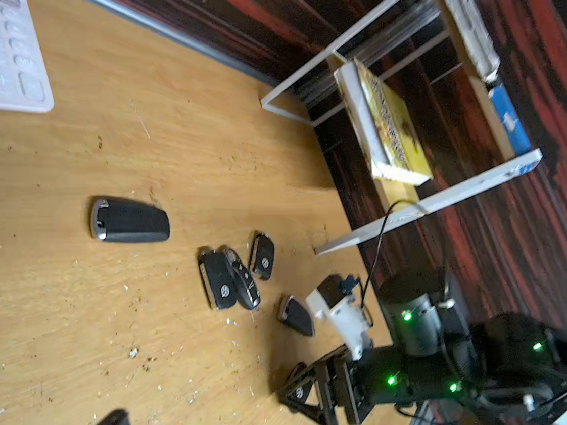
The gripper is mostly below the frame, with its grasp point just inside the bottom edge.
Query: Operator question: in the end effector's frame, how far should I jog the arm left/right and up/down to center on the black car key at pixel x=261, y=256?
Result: 0.042 meters to the left / 0.157 meters down
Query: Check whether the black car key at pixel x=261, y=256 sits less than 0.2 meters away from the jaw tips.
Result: No
